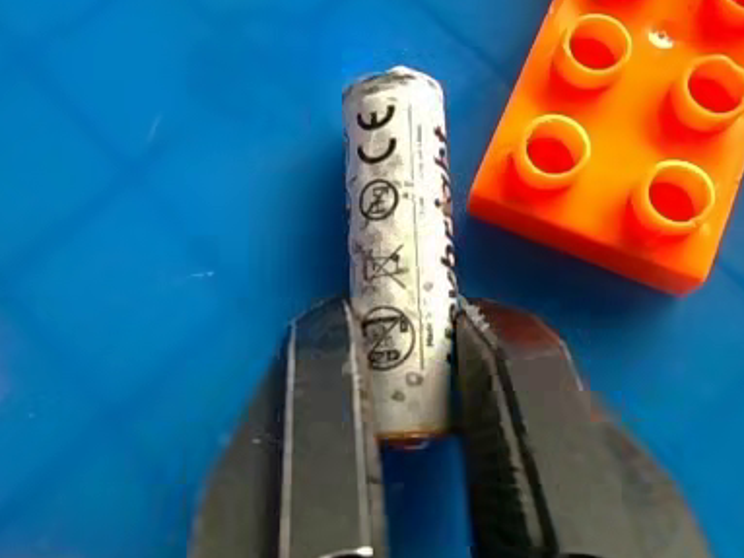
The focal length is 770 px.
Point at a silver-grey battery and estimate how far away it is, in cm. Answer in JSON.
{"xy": [403, 280], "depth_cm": 9.0}
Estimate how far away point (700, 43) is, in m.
0.104
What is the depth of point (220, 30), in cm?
12.5
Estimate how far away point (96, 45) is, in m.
0.126
